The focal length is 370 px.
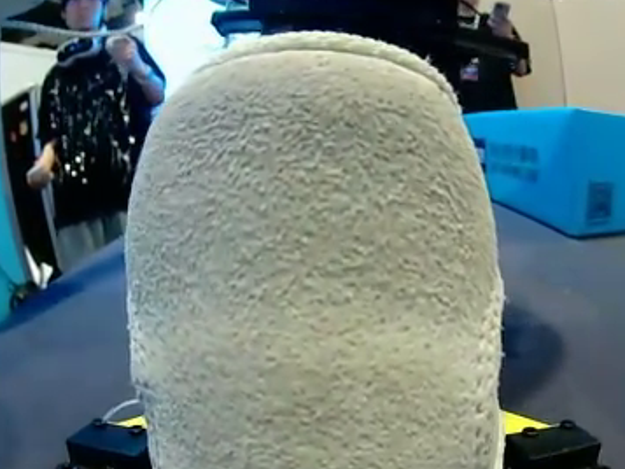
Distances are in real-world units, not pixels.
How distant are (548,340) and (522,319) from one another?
2.8cm

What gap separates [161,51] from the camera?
65.39 inches

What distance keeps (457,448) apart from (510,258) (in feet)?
0.968

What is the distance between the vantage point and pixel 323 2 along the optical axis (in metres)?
0.125

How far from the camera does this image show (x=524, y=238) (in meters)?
0.340

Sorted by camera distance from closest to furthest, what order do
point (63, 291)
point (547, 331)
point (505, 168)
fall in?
point (547, 331) < point (63, 291) < point (505, 168)

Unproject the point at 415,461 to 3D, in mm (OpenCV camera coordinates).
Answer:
(15, 34, 46)

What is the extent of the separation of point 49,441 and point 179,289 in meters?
0.168

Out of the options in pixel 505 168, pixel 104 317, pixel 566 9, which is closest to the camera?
pixel 104 317

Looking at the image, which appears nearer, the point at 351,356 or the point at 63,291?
the point at 351,356

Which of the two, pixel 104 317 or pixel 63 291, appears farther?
pixel 63 291

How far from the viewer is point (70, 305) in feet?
1.037

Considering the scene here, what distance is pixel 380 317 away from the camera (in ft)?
0.165

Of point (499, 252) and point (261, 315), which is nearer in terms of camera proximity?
point (261, 315)

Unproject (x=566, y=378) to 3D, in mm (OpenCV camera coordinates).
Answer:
(123, 68, 138)

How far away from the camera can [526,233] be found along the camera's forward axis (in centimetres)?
35.7

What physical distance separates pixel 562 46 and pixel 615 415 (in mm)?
2702

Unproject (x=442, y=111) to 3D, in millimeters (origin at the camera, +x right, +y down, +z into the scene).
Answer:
(21, -21, 57)

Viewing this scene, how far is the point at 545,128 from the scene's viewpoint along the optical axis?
359 millimetres

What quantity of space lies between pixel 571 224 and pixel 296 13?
14.25 inches

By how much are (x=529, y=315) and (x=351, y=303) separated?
0.204 m

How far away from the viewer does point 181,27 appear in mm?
1626

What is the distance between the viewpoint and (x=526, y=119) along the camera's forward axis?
400 mm
